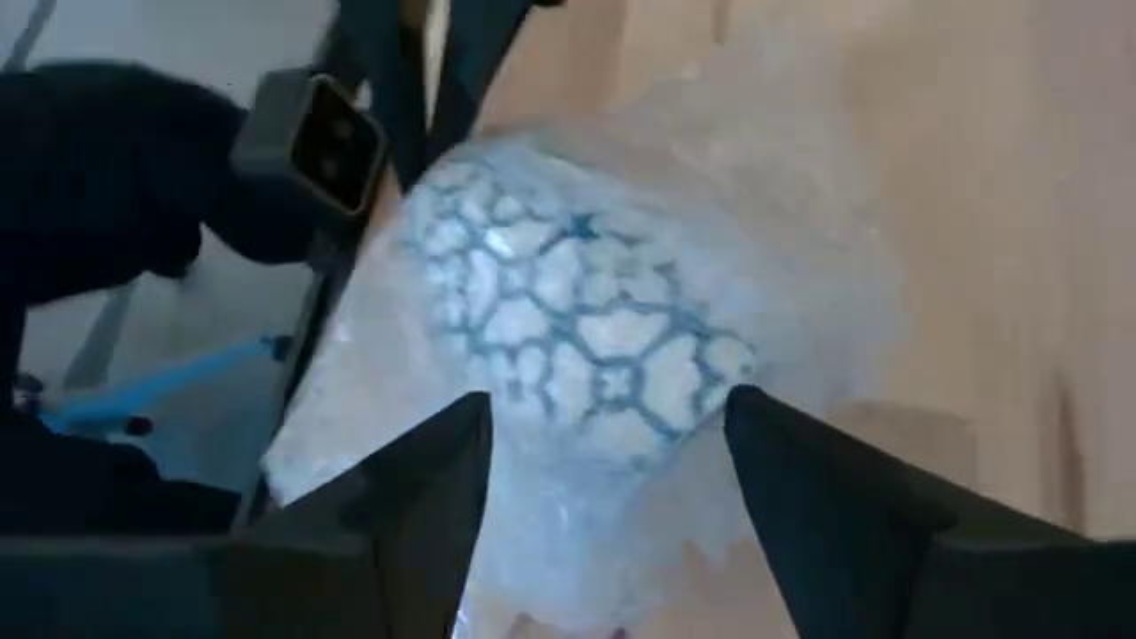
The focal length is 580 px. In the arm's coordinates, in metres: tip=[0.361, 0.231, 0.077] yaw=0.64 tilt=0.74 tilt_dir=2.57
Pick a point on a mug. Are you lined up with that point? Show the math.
Mug: pixel (567, 320)
Spot straight below the gripper: (632, 426)
Gap right in the image: about -0.012 m
Gap up in the image: about 0.023 m
Image right, in the arm's axes = (cos(yaw), sin(yaw)) = (cos(0.64), sin(0.64)) = (0.802, 0.597)
Image up, in the arm's axes = (-sin(yaw), cos(yaw)) = (-0.597, 0.802)
Move = gap right * image right + gap up * image up = -0.012 * (0.802, 0.597) + 0.023 * (-0.597, 0.802) = (-0.023, 0.011) m
New position = tip + move = (0.361, 0.231) + (-0.023, 0.011) = (0.338, 0.242) m
Length of the move = sqrt((-0.023)^2 + 0.011^2) = 0.025 m
Lined up (within 0.02 m)? 0.025 >= 0.02, so no
